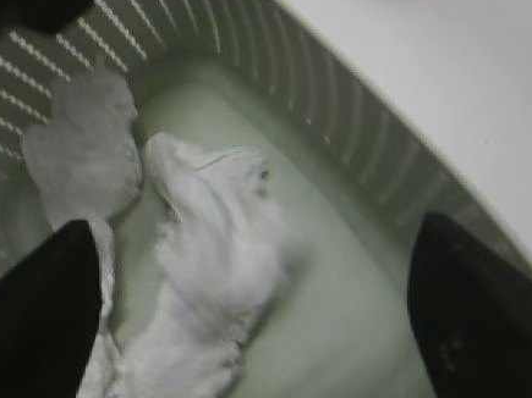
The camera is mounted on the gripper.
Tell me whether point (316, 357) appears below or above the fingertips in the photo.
Below.
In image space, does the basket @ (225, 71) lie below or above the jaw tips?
Above.
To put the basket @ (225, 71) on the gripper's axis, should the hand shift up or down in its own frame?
Down.
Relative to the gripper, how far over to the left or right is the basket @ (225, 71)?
Left 1.4 centimeters.
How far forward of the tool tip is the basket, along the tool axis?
Roughly 20.7 centimeters.
